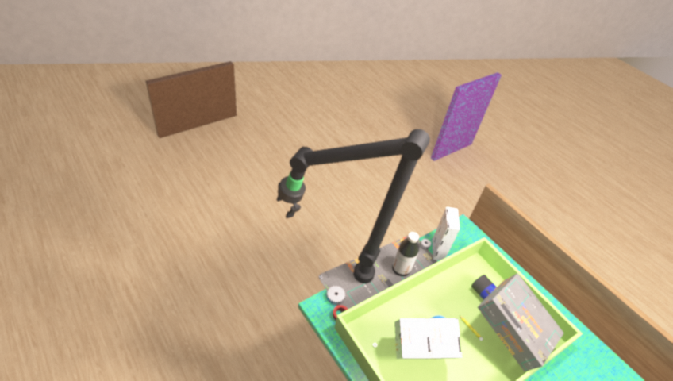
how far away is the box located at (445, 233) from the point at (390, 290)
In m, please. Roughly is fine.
0.3 metres.
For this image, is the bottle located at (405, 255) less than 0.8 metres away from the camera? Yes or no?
No.
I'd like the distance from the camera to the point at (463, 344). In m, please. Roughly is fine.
1.3 metres.
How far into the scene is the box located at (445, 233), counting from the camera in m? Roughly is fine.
1.4 metres.
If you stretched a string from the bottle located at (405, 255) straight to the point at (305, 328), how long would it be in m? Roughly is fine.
1.1 metres.
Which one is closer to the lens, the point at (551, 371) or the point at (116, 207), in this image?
The point at (551, 371).
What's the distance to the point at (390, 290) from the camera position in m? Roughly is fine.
1.3 metres.
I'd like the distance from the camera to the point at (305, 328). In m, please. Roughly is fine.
2.3 metres.
